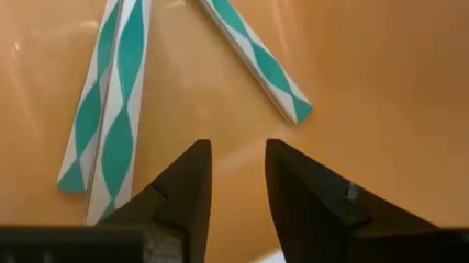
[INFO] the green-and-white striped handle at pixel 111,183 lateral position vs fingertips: left 4.0 cm
